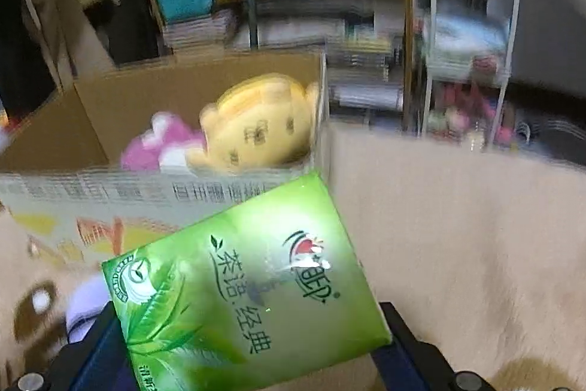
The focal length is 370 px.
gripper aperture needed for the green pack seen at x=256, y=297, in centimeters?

4.9 centimeters

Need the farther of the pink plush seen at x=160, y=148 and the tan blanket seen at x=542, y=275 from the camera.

the pink plush

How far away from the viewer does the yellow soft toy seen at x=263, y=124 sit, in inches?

10.4 inches

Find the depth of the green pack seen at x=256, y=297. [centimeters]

9.5 centimeters

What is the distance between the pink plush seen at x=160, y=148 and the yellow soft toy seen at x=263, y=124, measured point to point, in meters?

0.105 meters

